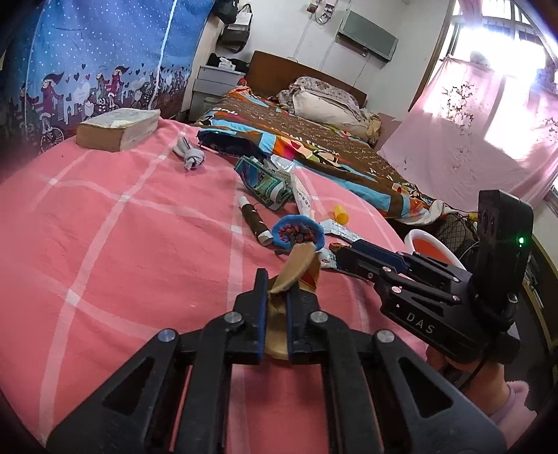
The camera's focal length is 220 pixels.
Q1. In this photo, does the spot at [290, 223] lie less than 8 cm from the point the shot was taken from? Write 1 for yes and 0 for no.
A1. 0

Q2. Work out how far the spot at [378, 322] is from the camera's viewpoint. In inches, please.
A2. 6.1 in

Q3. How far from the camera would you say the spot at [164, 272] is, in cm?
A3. 12.6 cm

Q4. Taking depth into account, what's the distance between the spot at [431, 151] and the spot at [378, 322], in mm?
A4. 1610 mm

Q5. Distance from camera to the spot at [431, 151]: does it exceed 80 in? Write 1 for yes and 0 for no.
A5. 0

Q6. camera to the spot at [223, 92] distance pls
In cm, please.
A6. 173.4 cm

